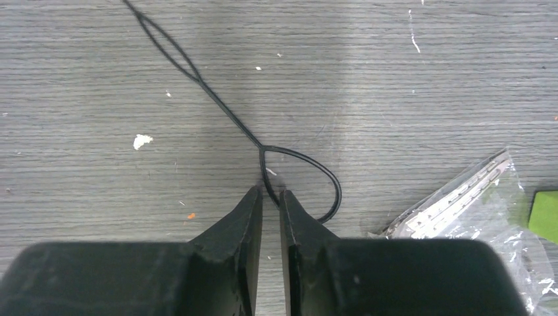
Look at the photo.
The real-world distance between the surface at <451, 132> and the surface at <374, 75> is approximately 2.1 inches.
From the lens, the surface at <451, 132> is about 5.9 inches away.
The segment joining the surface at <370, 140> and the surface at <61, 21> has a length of 6.1 inches.
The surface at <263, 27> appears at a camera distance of 5.2 inches.
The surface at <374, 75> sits 5.5 inches from the camera.
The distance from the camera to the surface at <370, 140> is 5.8 inches.
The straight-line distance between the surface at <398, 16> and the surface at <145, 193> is 6.0 inches.
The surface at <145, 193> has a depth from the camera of 5.8 inches.
